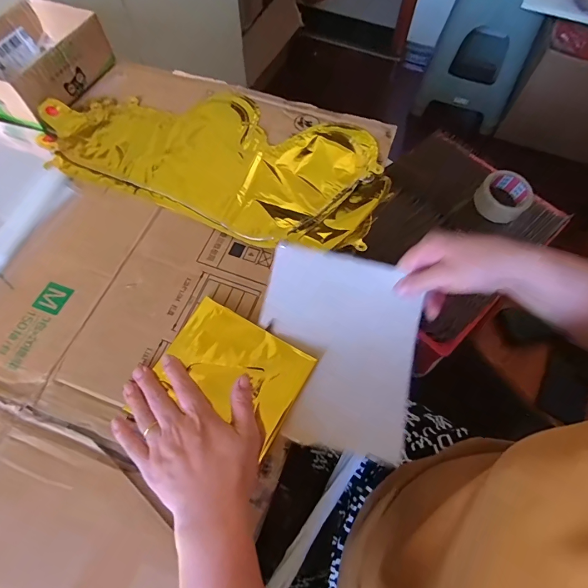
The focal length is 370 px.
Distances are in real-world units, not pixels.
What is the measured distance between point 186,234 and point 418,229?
1.826 ft

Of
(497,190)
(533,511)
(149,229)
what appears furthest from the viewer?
(497,190)

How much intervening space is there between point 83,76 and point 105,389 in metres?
0.478

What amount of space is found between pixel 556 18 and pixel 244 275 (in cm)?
154.5

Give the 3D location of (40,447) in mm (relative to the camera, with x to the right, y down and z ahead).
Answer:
(-233, 141, 344)

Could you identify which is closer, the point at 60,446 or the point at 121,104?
the point at 60,446

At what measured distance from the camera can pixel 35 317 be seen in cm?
40.3

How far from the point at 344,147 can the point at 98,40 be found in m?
0.406

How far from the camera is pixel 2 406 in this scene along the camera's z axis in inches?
14.20

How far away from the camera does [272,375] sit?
374mm

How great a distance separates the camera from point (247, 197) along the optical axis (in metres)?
0.476

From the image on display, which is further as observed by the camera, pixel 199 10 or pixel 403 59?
pixel 403 59

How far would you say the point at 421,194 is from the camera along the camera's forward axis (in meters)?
0.799

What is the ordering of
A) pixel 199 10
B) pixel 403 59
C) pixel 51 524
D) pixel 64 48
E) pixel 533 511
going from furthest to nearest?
pixel 403 59 → pixel 199 10 → pixel 64 48 → pixel 51 524 → pixel 533 511

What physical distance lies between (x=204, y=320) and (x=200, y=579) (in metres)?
0.222

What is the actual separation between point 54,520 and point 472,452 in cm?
41.4

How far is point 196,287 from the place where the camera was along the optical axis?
0.423 meters

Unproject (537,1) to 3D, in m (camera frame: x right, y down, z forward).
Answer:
(0.835, -1.002, 1.283)

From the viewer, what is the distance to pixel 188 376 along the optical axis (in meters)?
0.355

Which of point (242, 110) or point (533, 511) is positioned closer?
point (533, 511)

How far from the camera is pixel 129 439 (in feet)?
1.097

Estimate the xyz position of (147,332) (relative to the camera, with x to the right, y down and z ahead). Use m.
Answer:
(-0.156, 0.041, 0.396)

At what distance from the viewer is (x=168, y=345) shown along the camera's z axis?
1.284 feet
